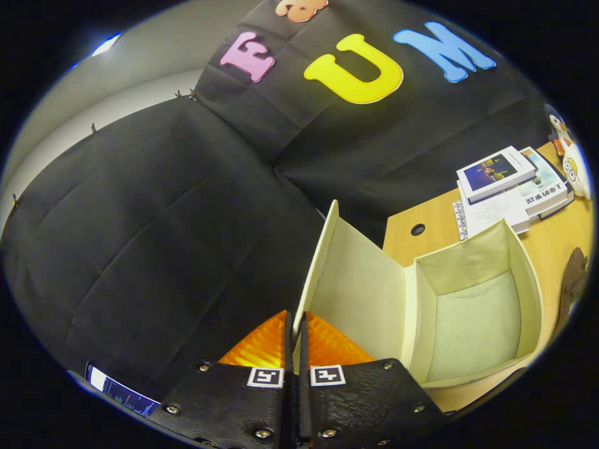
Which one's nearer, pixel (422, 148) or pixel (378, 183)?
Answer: The nearer one is pixel (422, 148).
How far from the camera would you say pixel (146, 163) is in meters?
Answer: Looks like 0.542m.
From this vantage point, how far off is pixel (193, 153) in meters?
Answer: It's roughly 0.680m from the lens.
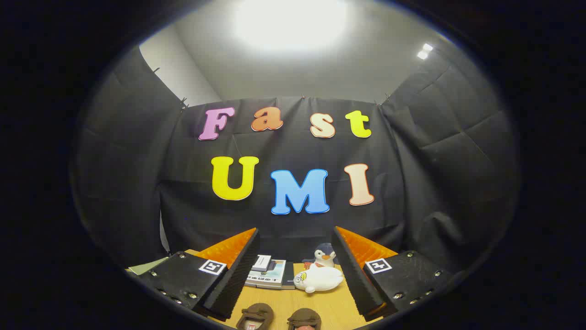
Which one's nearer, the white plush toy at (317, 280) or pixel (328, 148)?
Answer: The nearer one is the white plush toy at (317, 280).
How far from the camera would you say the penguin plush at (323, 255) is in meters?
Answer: Looks like 0.533m.
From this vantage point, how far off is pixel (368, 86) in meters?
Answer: It's roughly 2.080m from the lens.
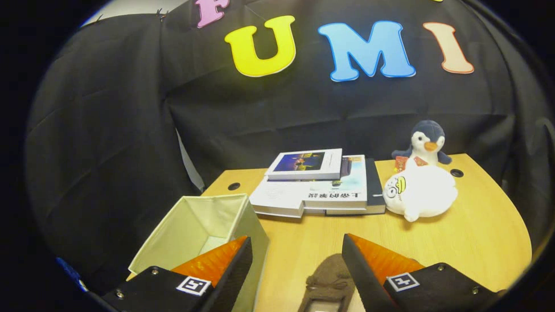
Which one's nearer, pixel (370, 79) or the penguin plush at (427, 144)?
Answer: The nearer one is the penguin plush at (427, 144).
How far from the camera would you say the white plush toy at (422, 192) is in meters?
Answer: Looks like 0.316m.
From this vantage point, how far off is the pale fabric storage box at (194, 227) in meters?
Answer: It's roughly 0.427m from the lens.
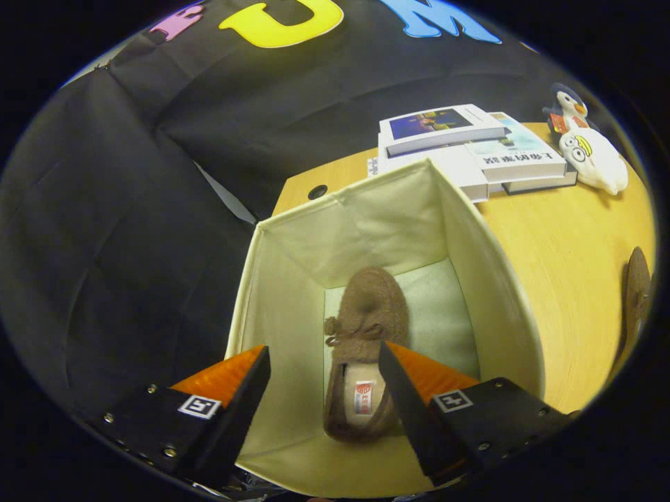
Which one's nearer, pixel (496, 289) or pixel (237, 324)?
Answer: The nearer one is pixel (496, 289).
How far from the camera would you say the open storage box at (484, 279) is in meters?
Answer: Looks like 0.144m.
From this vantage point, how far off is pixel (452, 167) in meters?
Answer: It's roughly 0.282m from the lens.
